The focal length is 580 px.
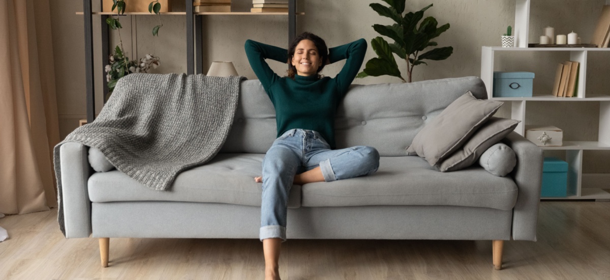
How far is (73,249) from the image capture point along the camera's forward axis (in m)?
2.56

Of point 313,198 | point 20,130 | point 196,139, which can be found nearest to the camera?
point 313,198

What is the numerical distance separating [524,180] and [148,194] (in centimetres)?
145

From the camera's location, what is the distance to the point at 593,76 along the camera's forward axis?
385 cm

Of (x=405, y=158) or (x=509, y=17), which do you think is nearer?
(x=405, y=158)

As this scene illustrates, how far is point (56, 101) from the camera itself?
387cm

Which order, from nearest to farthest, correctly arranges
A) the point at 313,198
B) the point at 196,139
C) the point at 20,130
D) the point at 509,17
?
the point at 313,198 < the point at 196,139 < the point at 20,130 < the point at 509,17

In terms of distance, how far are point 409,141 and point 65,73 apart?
2.42 m

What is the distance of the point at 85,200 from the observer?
2287 mm

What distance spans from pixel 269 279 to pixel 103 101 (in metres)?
2.38

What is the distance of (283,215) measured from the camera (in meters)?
2.12

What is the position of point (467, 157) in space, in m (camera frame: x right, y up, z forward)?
(0.64, -0.07, 2.30)

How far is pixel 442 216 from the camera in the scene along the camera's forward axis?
2.27 m

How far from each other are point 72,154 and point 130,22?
1885mm

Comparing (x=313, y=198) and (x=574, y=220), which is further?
(x=574, y=220)

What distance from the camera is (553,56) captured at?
384 centimetres

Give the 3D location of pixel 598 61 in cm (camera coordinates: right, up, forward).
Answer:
(193, 51, 383)

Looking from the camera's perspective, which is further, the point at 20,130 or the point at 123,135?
the point at 20,130

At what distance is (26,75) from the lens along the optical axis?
130 inches

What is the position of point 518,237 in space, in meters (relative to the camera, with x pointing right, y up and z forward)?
(0.84, -0.38, 2.28)

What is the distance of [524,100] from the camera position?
347cm

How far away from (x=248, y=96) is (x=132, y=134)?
59 cm

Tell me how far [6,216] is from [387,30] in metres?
2.40
